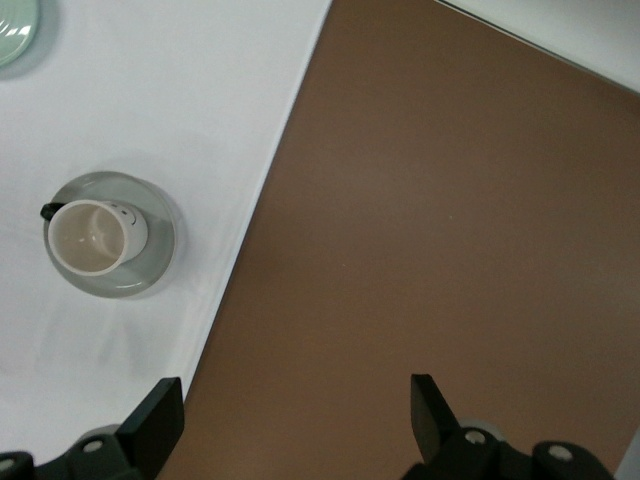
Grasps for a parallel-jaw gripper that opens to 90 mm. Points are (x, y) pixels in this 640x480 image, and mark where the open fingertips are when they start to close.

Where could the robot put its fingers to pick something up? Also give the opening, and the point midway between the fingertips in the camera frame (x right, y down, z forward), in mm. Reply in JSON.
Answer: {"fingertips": [[95, 189], [96, 215]], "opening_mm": 34, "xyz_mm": [-296, -51, 502]}

